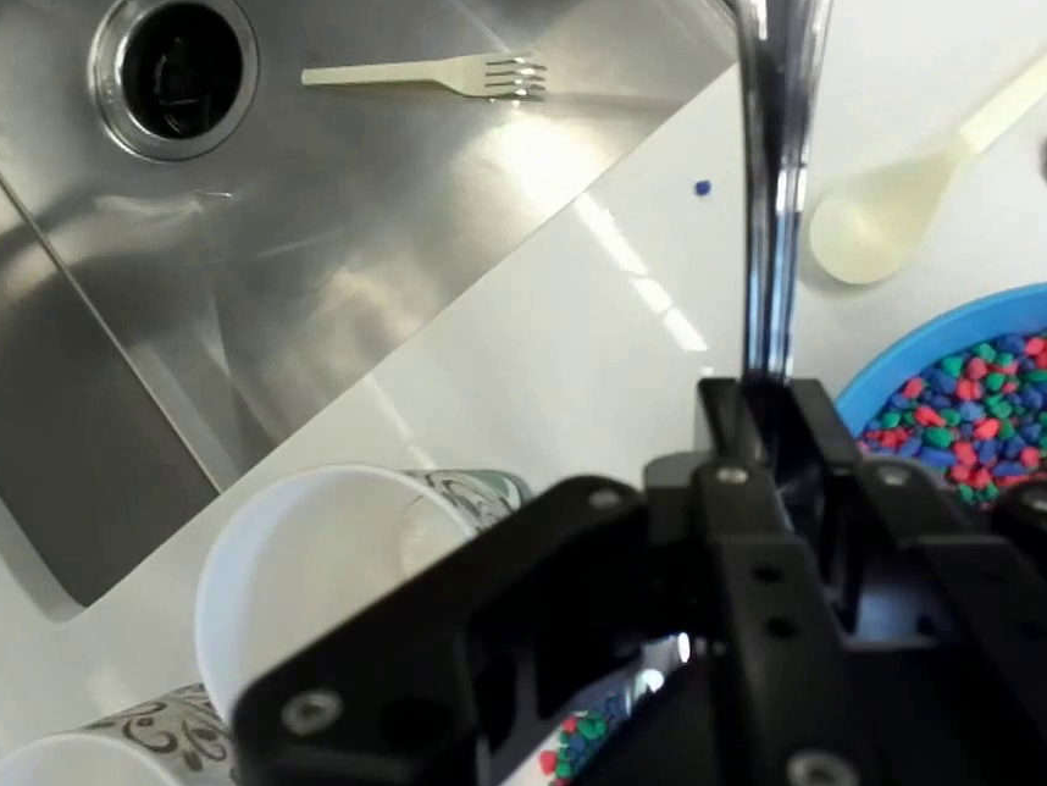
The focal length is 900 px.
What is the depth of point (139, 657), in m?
0.378
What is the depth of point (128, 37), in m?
0.571
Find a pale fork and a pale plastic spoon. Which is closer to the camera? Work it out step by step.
Pale fork: pixel (417, 73), depth ≈ 52.6 cm
Pale plastic spoon: pixel (882, 220), depth ≈ 31.4 cm
Comparison: 31.4 < 52.6
Answer: pale plastic spoon
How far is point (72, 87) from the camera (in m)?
0.577
